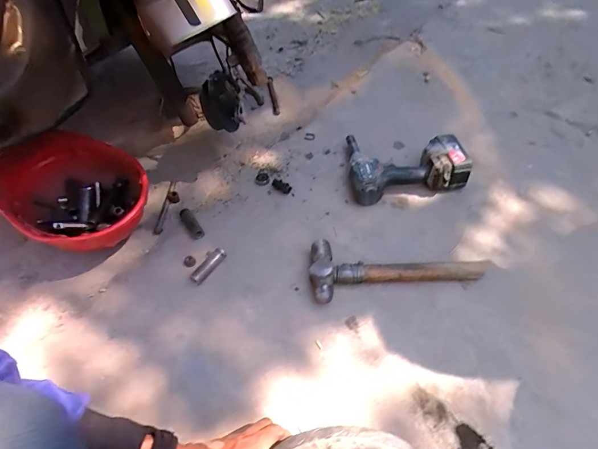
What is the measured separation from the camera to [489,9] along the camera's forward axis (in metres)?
1.31

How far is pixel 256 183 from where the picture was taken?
0.82m

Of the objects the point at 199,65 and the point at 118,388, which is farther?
the point at 199,65

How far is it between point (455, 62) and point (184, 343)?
106.4 centimetres

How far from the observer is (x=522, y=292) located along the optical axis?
0.65 meters

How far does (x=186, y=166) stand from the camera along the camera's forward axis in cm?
88.5

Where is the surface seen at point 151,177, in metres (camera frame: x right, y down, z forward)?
(-0.347, -0.111, 0.877)

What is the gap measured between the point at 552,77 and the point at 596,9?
511mm

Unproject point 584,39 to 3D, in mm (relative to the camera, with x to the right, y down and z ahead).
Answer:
(877, -567, 1141)

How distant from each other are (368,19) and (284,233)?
973 millimetres

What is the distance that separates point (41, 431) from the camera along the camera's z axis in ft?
0.72

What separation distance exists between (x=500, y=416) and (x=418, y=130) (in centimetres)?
64.0

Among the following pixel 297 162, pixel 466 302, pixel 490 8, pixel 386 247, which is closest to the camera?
pixel 466 302

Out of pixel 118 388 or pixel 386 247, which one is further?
pixel 386 247

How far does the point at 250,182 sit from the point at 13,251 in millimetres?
477

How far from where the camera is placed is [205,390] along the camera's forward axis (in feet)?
1.86

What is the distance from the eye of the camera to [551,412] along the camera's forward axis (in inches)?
20.79

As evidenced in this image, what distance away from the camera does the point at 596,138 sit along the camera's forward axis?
87.5 cm

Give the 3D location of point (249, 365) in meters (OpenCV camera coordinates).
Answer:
(-0.079, 0.222, 0.586)

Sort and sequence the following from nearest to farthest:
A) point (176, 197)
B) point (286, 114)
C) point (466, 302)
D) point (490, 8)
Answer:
point (466, 302), point (176, 197), point (286, 114), point (490, 8)

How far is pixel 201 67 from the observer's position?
119.6 cm

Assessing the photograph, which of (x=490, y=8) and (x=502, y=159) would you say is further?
(x=490, y=8)

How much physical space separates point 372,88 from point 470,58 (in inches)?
12.75
